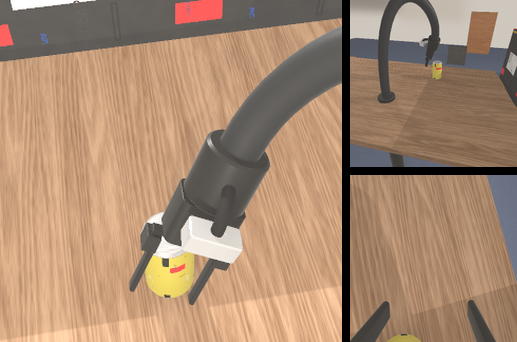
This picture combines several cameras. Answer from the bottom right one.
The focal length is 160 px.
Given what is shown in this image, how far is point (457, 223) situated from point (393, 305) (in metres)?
0.185

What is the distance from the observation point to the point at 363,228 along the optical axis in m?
0.234

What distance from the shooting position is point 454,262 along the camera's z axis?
0.913ft

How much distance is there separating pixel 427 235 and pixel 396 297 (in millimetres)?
113

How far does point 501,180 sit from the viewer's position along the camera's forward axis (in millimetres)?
1405

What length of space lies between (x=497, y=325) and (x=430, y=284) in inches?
6.00

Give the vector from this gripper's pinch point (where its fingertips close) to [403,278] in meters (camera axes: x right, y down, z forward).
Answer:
(-0.042, -0.015, 0.100)

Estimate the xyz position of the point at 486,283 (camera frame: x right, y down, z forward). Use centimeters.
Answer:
(10.2, 4.9, 29.4)

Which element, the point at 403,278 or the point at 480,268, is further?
the point at 480,268

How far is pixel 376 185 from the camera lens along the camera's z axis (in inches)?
10.09

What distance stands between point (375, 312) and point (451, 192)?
0.889 ft

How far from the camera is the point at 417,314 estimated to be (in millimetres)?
236

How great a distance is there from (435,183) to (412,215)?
0.087 metres

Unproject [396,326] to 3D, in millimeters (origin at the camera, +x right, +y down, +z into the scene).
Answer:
(-52, 95, 222)

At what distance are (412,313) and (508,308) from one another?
0.633 feet

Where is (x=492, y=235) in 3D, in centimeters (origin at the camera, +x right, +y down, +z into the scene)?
(12.6, -5.0, 32.7)

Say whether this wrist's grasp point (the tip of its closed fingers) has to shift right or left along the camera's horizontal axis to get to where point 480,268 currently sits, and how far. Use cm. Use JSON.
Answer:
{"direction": "right", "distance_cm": 9.5}

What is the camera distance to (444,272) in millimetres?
267

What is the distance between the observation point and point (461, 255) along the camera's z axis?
0.287 m

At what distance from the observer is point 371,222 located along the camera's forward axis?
0.789 ft

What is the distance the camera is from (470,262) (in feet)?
0.954
